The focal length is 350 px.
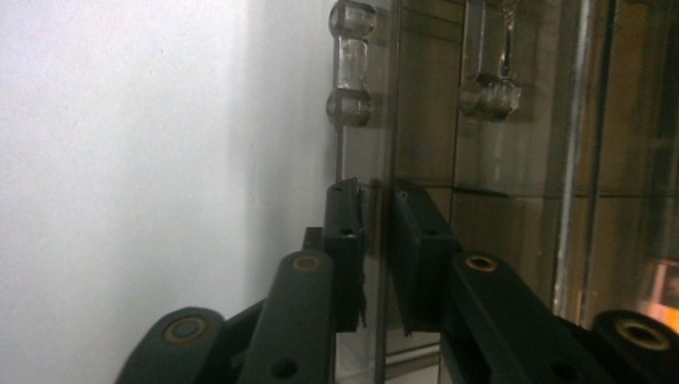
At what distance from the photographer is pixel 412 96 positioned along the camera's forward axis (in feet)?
0.514

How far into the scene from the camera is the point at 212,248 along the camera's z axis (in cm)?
14.2

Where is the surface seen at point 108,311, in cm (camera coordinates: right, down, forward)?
(-8.6, 4.4, 12.8)

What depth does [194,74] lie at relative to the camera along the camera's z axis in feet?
0.439

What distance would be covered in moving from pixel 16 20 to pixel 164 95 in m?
0.046

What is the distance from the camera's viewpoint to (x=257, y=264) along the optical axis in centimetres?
15.0

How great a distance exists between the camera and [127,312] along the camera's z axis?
131mm

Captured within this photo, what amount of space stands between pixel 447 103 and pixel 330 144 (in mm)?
56

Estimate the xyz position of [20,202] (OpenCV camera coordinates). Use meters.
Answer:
(-0.106, 0.004, 0.115)

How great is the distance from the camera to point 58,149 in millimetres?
118

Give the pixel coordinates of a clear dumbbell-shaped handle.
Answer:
(349, 64)

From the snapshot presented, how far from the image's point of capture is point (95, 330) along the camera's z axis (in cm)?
12.7

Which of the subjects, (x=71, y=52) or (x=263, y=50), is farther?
(x=263, y=50)

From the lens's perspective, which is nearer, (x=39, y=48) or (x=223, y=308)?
(x=39, y=48)

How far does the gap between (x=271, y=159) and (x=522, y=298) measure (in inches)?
4.43

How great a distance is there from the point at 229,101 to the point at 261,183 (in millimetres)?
36

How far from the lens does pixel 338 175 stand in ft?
0.529

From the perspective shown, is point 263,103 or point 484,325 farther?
point 263,103
